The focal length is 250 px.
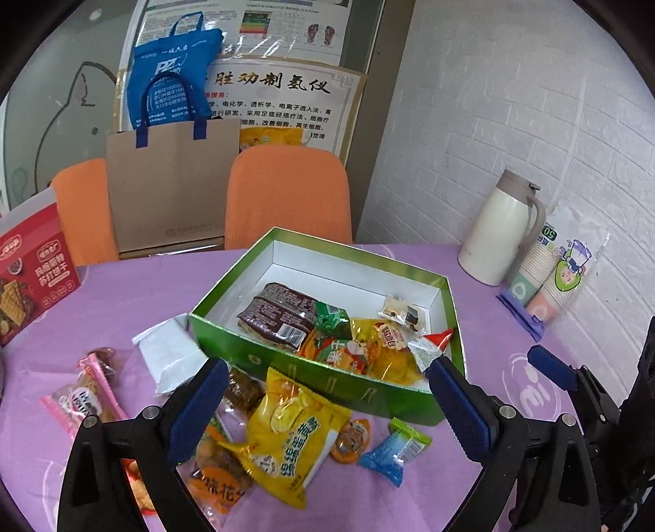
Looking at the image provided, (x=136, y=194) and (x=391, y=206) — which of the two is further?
(x=391, y=206)

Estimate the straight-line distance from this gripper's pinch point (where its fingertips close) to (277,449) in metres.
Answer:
0.096

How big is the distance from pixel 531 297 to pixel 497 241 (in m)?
0.142

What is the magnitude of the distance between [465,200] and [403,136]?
392 millimetres

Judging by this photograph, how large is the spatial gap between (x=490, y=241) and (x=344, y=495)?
51.7 centimetres

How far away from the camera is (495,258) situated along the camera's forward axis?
454mm

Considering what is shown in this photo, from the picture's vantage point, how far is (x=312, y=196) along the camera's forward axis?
67.2 cm

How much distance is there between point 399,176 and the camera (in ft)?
2.858

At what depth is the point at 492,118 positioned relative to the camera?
0.452 m

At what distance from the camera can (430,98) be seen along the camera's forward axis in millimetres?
628

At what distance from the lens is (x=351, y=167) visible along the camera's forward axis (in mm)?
1001

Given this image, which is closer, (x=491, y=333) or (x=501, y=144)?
(x=491, y=333)

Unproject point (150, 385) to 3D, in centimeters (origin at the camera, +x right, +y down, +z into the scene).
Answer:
(-19.0, 10.4, 20.4)

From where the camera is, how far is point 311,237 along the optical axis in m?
0.364

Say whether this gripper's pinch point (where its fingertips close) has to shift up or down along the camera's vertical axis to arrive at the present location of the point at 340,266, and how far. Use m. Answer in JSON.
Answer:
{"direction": "up", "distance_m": 0.067}

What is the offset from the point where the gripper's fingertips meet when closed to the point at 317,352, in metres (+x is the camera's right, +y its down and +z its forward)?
(-0.011, 0.035, 0.133)

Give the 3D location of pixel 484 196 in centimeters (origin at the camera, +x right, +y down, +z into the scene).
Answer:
(41.5, -24.3, 54.7)

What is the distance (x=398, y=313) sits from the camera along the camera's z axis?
317mm

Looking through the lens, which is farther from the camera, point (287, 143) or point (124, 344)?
point (287, 143)

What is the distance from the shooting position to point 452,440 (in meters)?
0.216

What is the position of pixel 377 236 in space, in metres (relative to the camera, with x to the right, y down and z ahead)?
(0.212, -0.222, 1.064)

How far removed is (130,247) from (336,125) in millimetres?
874

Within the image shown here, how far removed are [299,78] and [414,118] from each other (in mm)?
442

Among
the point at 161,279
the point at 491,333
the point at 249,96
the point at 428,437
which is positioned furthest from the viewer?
the point at 249,96

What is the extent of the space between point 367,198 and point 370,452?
1.073 m

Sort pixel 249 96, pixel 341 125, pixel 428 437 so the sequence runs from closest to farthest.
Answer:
pixel 428 437, pixel 249 96, pixel 341 125

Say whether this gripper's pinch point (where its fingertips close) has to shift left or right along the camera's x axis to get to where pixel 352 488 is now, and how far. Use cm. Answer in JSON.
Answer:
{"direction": "right", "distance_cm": 2.2}
